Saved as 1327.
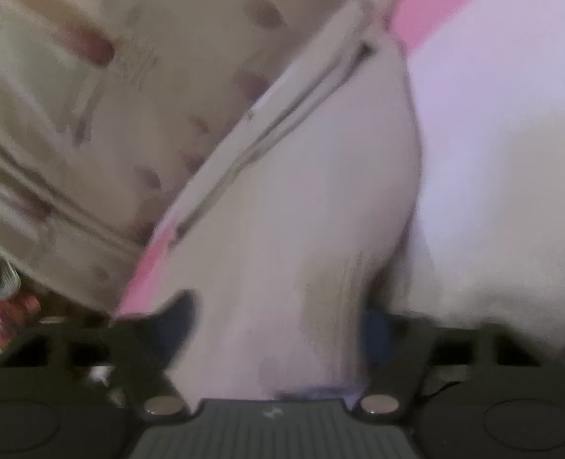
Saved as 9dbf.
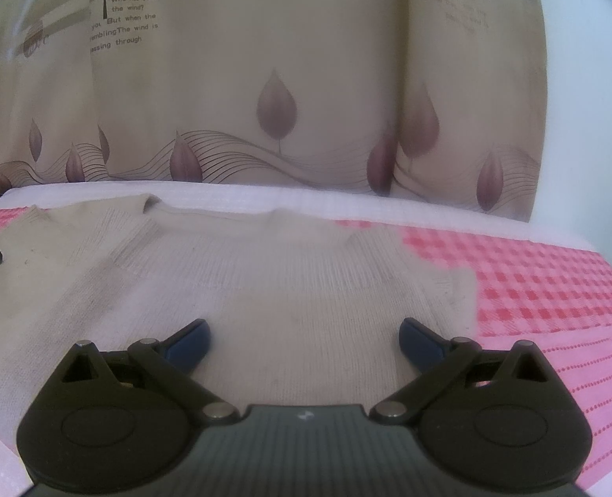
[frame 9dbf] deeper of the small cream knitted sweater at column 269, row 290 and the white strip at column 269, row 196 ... The white strip.
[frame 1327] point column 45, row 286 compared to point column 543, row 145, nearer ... Point column 543, row 145.
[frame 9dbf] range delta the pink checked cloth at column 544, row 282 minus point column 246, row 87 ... -106 mm.
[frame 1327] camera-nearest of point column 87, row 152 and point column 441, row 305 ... Point column 441, row 305.
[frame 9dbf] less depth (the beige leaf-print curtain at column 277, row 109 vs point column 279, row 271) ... Point column 279, row 271.
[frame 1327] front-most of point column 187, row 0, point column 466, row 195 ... Point column 466, row 195.
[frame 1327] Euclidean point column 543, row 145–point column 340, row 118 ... 199 mm.
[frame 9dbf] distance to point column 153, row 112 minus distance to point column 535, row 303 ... 145 mm.
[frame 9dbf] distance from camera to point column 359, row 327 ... 154 mm.
